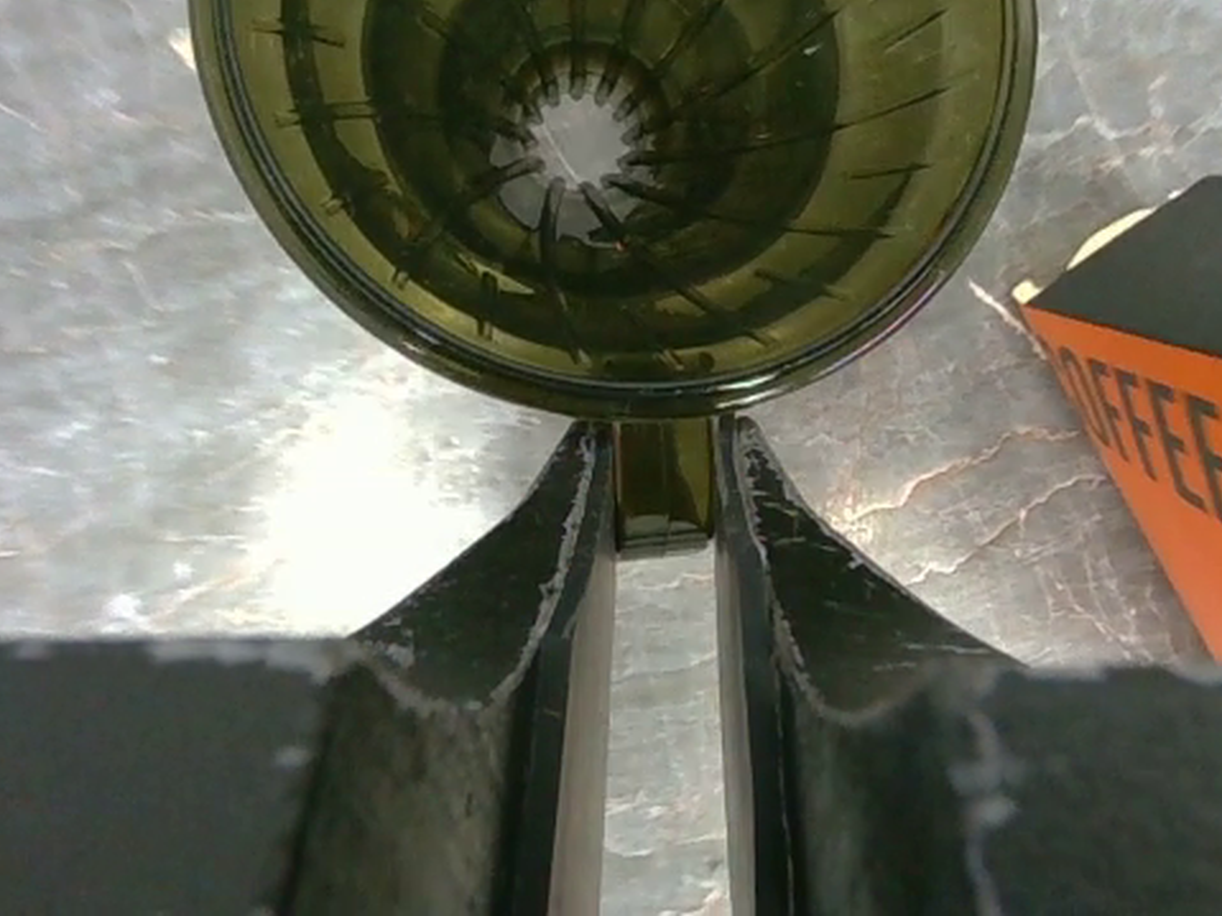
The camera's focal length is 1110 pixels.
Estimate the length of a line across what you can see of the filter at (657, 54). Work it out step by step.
Actual size ~ 10.3 cm
Endpoints: (200, 54), (1031, 54)
Size in the image = 1031 - 200 = 831 px
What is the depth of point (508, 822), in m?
0.052
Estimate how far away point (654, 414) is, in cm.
13.3
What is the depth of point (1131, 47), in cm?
29.9
